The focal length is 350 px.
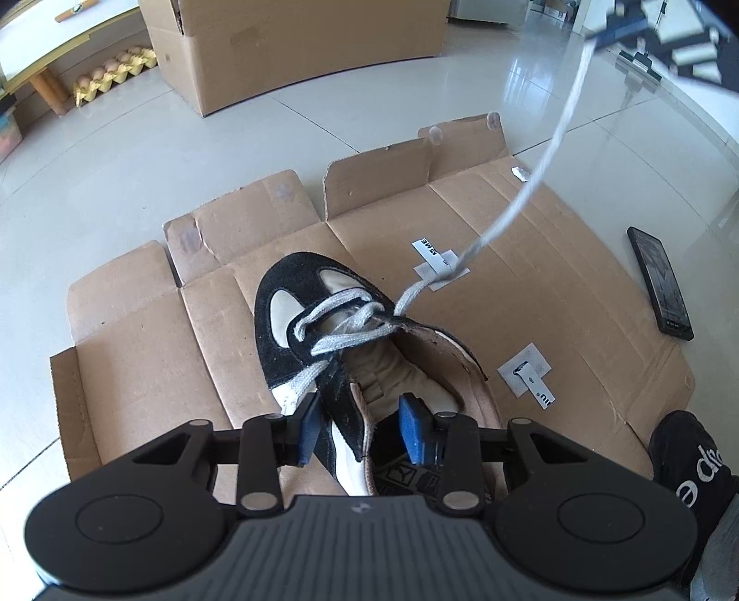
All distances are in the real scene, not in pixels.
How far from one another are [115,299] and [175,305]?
0.224ft

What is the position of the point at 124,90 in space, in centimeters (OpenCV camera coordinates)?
(-59.1, -57.1, 56.4)

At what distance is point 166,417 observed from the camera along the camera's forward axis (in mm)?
228

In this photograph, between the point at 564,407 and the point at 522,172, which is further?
the point at 522,172

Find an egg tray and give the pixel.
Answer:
(110,74)

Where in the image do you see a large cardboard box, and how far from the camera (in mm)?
(287,46), 423 mm

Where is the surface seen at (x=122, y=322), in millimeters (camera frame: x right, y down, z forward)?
(-217, 3, 261)

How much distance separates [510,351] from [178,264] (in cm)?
30.3

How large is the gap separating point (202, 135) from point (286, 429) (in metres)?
0.484

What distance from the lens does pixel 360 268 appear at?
30.2 cm

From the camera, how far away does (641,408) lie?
9.50 inches

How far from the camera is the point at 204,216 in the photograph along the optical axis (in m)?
0.290

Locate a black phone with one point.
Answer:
(660, 282)

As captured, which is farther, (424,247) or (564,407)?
(424,247)

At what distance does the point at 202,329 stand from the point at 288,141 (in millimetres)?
282

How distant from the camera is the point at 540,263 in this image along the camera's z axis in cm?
31.6

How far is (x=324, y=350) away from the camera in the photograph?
18.5 centimetres

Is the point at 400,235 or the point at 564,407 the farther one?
the point at 400,235

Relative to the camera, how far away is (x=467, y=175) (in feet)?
1.226

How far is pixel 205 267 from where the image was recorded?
29.2 cm
